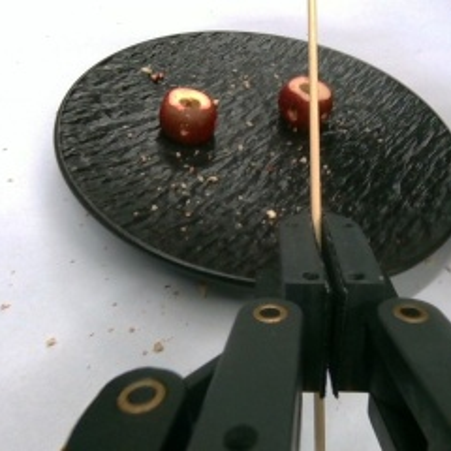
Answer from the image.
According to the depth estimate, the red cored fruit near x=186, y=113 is 0.202 meters from the camera.
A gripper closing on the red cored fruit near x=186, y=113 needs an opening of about 0.028 meters.
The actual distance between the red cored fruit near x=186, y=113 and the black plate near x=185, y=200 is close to 0.049 meters.
